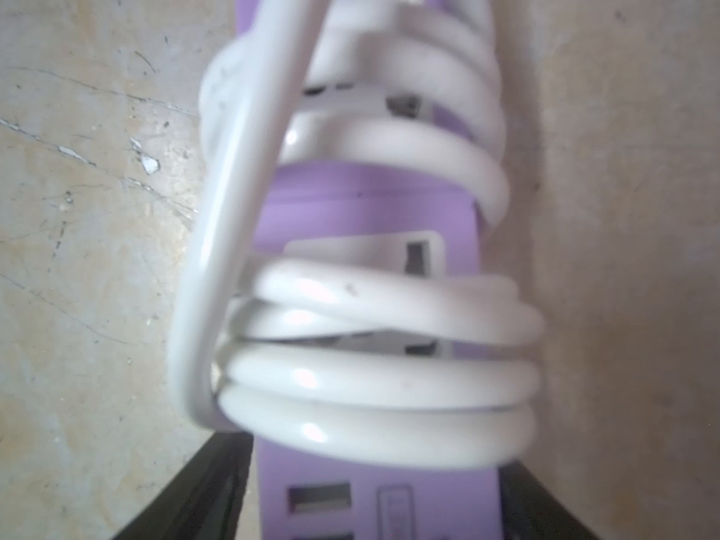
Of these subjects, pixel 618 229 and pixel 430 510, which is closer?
pixel 430 510

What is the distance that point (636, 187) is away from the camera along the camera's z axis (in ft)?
0.36

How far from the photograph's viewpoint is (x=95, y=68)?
0.11 metres

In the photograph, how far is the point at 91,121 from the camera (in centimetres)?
11.1

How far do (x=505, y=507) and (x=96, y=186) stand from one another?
0.16 metres

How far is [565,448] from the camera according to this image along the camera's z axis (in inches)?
4.66

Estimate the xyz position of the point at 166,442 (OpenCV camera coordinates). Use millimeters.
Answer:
(-79, 66, 120)

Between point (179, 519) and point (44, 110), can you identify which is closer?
point (179, 519)

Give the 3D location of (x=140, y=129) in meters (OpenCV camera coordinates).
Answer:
(-0.084, -0.050, 0.111)

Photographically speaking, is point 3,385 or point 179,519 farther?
point 3,385

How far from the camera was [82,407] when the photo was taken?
12.0 cm

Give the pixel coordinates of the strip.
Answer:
(370, 205)

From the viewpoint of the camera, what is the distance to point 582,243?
11.2 cm

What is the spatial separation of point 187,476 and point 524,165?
0.13 m

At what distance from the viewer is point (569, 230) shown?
0.11 meters

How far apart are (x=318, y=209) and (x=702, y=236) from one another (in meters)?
0.14

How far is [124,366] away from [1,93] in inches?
4.35

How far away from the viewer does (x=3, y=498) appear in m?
0.12
